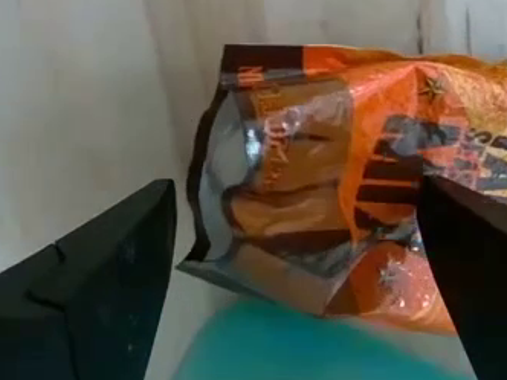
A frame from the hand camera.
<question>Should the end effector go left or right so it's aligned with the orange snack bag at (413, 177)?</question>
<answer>Right</answer>
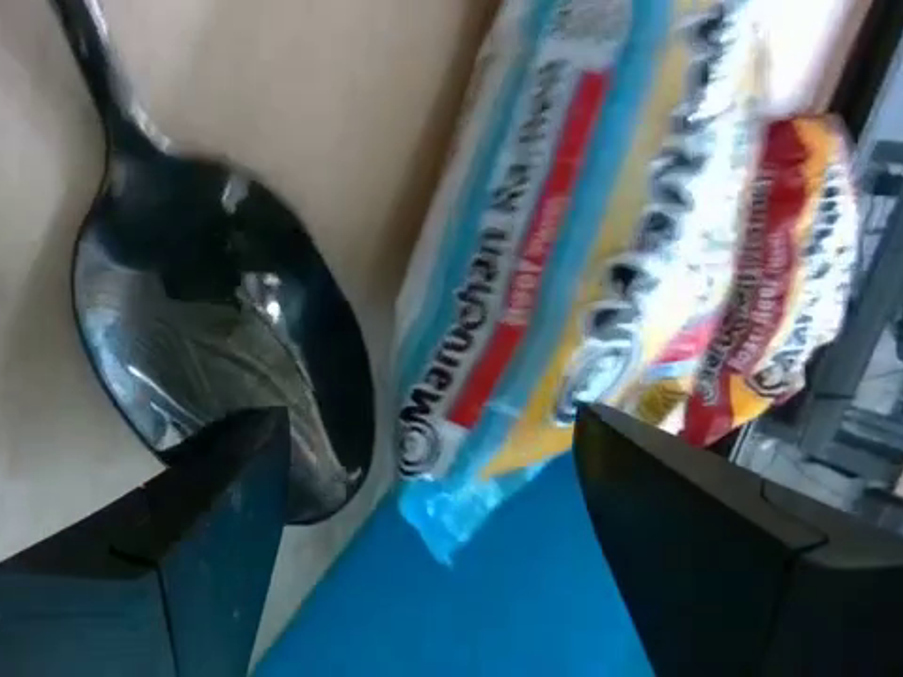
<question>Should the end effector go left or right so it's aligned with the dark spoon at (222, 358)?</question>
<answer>Left</answer>
